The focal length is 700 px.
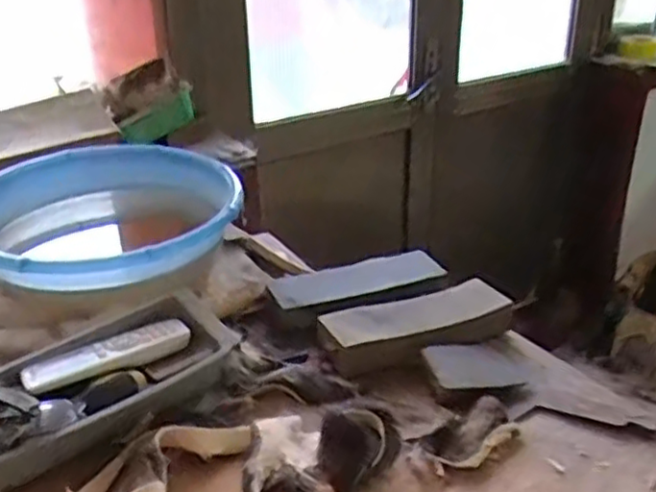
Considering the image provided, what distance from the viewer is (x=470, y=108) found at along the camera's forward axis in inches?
70.08

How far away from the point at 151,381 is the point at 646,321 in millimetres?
2081

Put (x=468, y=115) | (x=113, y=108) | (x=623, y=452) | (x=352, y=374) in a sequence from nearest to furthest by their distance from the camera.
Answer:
(x=623, y=452), (x=352, y=374), (x=113, y=108), (x=468, y=115)

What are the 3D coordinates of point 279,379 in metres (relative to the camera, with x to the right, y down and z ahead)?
(-0.051, 0.140, 0.737)

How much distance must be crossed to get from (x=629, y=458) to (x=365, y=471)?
251mm

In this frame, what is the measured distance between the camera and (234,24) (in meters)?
1.403

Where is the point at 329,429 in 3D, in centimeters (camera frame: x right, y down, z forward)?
(0.2, 16.3, 62.5)

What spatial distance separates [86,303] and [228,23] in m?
0.792

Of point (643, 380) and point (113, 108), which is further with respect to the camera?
point (643, 380)

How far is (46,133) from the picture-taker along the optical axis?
3.824 ft

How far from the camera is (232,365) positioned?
73.9 cm

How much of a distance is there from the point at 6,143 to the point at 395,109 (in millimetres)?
1097

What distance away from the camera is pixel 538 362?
81.1cm

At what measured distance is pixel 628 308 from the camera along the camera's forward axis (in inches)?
97.77

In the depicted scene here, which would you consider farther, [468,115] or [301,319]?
[468,115]

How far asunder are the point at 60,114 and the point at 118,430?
0.700 metres

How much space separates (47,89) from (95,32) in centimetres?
16.5

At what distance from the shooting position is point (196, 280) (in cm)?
85.7

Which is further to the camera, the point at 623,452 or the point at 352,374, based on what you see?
the point at 352,374

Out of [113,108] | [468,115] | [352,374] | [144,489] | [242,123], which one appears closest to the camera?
[144,489]

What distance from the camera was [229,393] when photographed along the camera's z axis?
2.339 ft

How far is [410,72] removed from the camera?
1667 mm

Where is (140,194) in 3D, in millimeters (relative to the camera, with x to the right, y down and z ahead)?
(-263, -72, 984)
